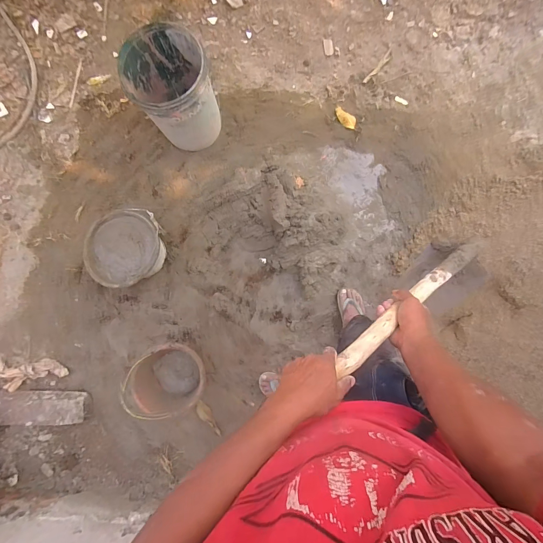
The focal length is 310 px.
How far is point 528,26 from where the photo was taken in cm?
134.5

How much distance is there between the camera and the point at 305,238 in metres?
1.28

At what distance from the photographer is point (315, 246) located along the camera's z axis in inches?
50.98

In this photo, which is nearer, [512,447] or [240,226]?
[512,447]

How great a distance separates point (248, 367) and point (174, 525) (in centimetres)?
105.5

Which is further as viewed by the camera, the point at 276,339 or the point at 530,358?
the point at 276,339

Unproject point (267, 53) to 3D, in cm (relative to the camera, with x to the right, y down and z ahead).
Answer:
(-1.9, -100.4, 143.1)

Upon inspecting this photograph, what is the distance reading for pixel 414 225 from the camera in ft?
4.47

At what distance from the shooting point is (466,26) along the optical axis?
4.459ft

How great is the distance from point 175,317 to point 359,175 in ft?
3.37

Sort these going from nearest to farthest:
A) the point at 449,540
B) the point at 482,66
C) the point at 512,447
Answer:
the point at 449,540, the point at 512,447, the point at 482,66

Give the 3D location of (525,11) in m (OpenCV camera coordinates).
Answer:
(1.104, -1.128, 1.347)

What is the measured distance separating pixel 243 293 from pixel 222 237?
26.7cm

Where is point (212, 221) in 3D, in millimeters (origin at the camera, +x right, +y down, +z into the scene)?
(-258, -222, 1366)

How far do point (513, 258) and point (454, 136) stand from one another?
59.0cm

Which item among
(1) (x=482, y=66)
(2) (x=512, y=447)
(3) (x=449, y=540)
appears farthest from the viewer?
(1) (x=482, y=66)

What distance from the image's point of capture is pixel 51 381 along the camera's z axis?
1.37 m

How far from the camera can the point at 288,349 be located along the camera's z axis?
136.9 cm

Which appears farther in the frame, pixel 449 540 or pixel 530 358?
pixel 530 358

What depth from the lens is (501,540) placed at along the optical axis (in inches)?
7.99

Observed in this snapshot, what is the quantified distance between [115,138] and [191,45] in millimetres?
565

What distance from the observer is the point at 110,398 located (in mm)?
1373

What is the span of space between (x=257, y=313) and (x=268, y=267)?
0.687ft
